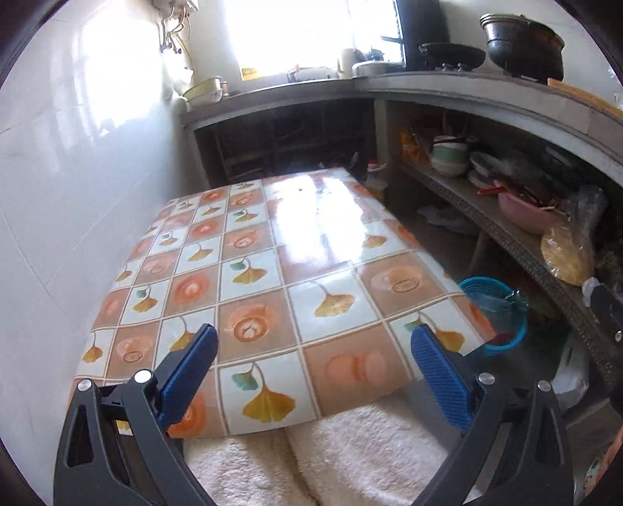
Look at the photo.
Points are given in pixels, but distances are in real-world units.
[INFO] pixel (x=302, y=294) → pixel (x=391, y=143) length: 39 in
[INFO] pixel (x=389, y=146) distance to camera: 40 in
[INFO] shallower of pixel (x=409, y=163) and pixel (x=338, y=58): Pixel (x=409, y=163)
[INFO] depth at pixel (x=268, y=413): 8 in
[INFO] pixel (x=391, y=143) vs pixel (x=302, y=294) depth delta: 27 in
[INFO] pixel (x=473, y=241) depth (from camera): 39 in
